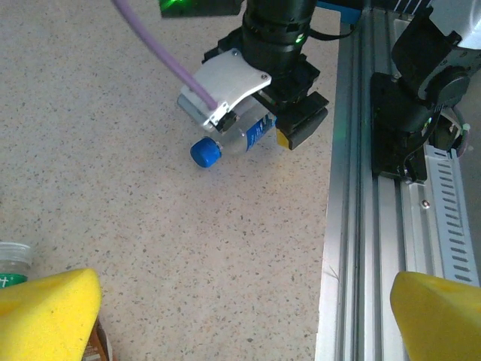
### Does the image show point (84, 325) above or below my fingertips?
below

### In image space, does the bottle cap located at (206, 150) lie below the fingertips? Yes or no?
no

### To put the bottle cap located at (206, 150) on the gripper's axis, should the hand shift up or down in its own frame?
down

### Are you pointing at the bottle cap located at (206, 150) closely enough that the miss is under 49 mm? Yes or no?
no

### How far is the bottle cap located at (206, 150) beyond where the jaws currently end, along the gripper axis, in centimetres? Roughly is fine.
24

